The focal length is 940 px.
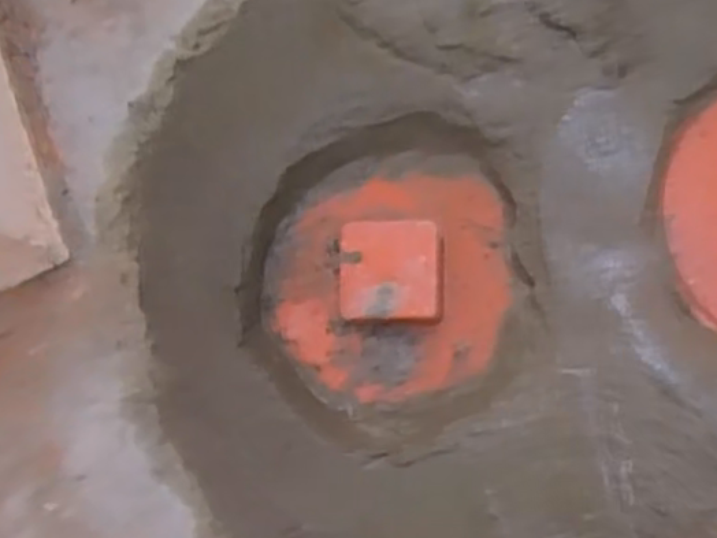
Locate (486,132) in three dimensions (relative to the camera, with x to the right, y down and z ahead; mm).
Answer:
(75, -79, 549)

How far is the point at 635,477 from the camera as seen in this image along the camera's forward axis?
19.23 inches

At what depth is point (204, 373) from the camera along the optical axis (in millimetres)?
556

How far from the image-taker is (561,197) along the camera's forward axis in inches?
20.97

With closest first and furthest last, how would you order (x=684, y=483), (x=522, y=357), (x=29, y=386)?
1. (x=684, y=483)
2. (x=522, y=357)
3. (x=29, y=386)

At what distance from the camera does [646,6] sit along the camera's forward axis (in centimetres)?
53.9

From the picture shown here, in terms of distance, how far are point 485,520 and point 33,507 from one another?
0.887ft

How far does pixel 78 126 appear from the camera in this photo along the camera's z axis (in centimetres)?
60.0

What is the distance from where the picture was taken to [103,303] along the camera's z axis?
577mm

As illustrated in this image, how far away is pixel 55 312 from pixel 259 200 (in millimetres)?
142

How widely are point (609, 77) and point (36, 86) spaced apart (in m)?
0.348

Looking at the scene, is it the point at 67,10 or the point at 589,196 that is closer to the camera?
the point at 589,196

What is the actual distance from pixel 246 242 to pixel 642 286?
0.761 feet

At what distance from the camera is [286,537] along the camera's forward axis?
20.67 inches

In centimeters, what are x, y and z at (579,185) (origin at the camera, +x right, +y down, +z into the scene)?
(12.6, -4.7, 53.1)

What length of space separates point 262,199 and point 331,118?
64mm

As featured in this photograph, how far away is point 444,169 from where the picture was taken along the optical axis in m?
0.566

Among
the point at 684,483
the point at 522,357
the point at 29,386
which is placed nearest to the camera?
the point at 684,483

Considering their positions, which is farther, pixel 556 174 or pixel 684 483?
pixel 556 174

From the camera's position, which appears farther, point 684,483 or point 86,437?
point 86,437

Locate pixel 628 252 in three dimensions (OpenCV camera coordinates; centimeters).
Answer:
(15.3, -0.9, 52.4)

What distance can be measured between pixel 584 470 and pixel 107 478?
0.908 ft

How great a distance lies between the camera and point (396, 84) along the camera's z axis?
561 millimetres
